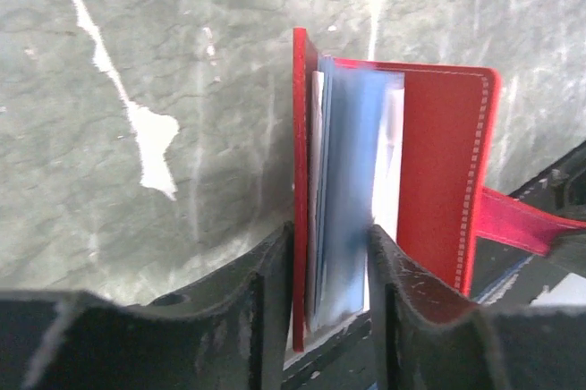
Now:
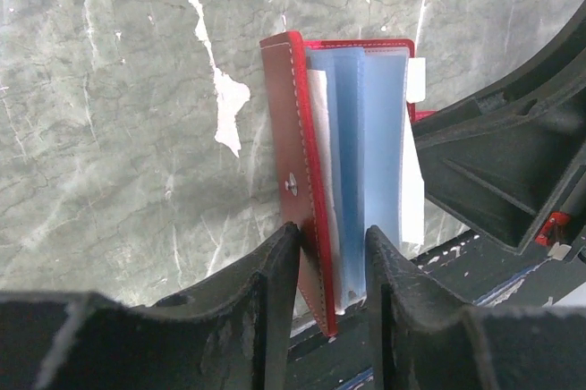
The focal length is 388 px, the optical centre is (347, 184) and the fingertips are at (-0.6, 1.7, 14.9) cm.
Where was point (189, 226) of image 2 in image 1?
[126, 288]
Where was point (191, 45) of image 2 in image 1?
[92, 78]
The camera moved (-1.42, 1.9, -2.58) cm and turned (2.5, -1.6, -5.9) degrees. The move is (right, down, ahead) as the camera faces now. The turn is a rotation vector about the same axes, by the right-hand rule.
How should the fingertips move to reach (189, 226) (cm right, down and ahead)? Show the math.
In image 1: (126, 288)
Lens distortion: small
Without the rotation = (126, 288) rotated by (-2.5, 1.6, 5.9) degrees = (127, 282)
Shift in x = 127 − 189 = -62 px
Pixels from centre = 127 − 347 = -220 px
Depth = (focal length × move right − pixels from centre × move ahead) / shift = (388 × (-1.42) − (-220) × (-2.58)) / (-62) = (-550.96 − 567.6) / (-62) = -1118.56 / (-62) = 18.0 cm
Right of the camera = (x − centre x) × depth / focal length = (189 − 347) × 18.0 / 388 = -7.3 cm
Down from the camera = (y − centre y) × depth / focal length = (226 − 184) × 18.0 / 388 = 1.9 cm
From the fingertips = (right, down, depth) − fingertips = (-7.3, 1.9, 18.0) − (-0.6, 1.7, 14.9) = (-6.7, 0.2, 3.1) cm
Is that point where the fingertips would close? no
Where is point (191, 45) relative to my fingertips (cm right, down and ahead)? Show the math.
In image 1: (92, 78)
Lens distortion: small
Without the rotation = (92, 78) rotated by (-2.5, 1.6, 5.9) degrees = (121, 73)
Shift in x = 121 − 191 = -70 px
Pixels from centre = 121 − 347 = -226 px
Depth = (focal length × move right − pixels from centre × move ahead) / shift = (388 × (-1.42) − (-226) × (-2.58)) / (-70) = (-550.96 − 583.08) / (-70) = -1134.04 / (-70) = 16.2 cm
Right of the camera = (x − centre x) × depth / focal length = (191 − 347) × 16.2 / 388 = -6.5 cm
Down from the camera = (y − centre y) × depth / focal length = (45 − 184) × 16.2 / 388 = -5.8 cm
From the fingertips = (right, down, depth) − fingertips = (-6.5, -5.8, 16.2) − (-0.6, 1.7, 14.9) = (-5.9, -7.5, 1.3) cm
Is that point where the fingertips would close? no
